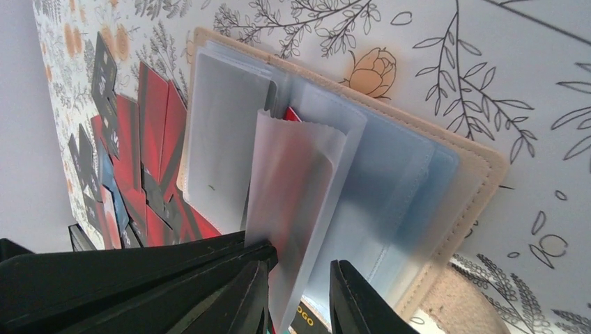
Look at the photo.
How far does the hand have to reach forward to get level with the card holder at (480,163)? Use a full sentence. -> The forward distance from the fingertips along the gripper's axis to the card holder at (480,163) is 0.01 m.
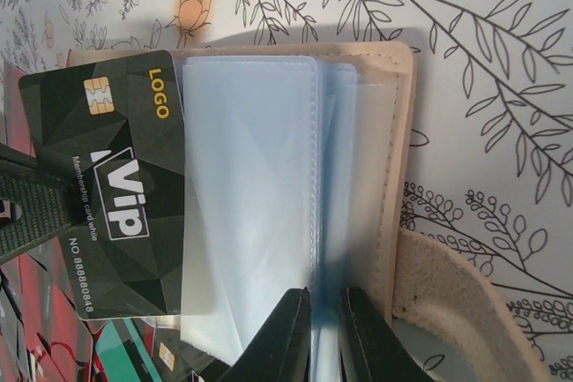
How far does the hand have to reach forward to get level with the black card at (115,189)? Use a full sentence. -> The forward distance from the fingertips along the gripper's axis to the black card at (115,189) is 0.04 m.
